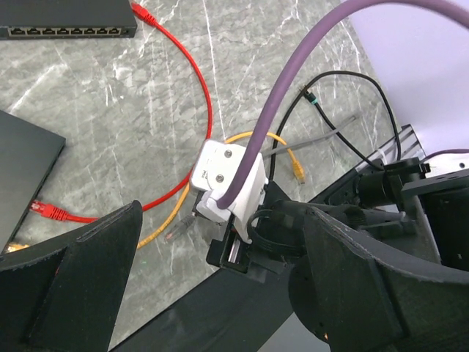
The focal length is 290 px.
Where's the grey plug seen at 179,229 relative to the claw, left or right?

The answer is left.

my fingertips and the red plug seen at 142,12, less than 60 cm apart? Write 1 for yes and 0 for no.

1

